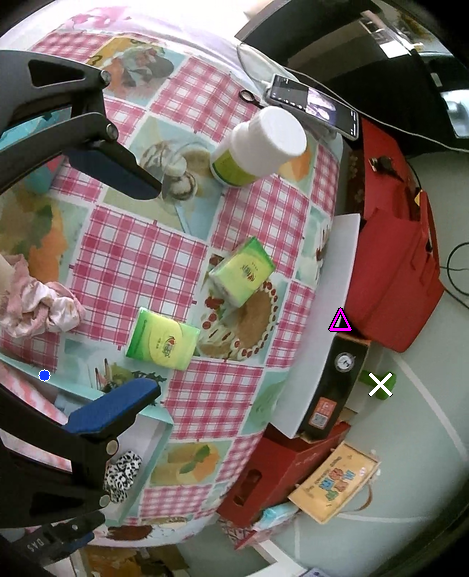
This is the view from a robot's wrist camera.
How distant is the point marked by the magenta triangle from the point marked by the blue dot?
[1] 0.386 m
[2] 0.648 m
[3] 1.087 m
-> 1
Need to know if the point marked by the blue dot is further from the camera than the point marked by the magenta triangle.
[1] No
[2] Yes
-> 1
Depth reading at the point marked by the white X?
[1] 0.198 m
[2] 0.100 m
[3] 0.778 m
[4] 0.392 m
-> 4
